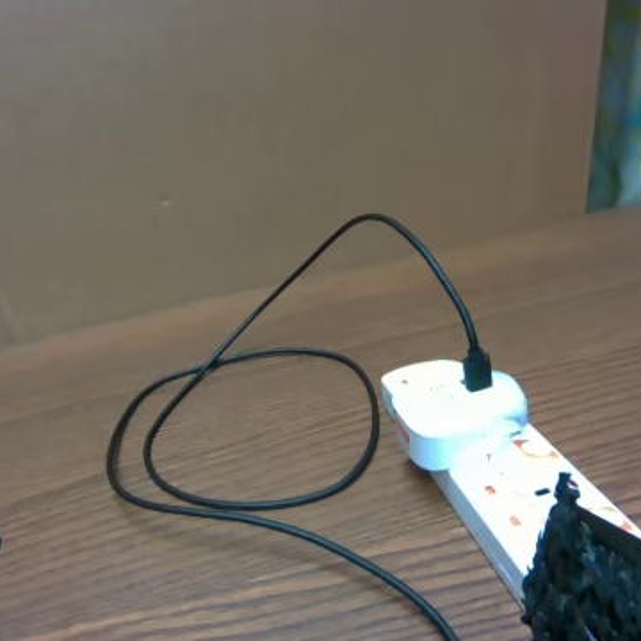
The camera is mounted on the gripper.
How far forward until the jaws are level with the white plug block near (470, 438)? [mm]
182 millimeters.
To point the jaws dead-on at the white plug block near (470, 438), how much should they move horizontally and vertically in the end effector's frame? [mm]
Right: 110 millimeters and down: 115 millimeters.
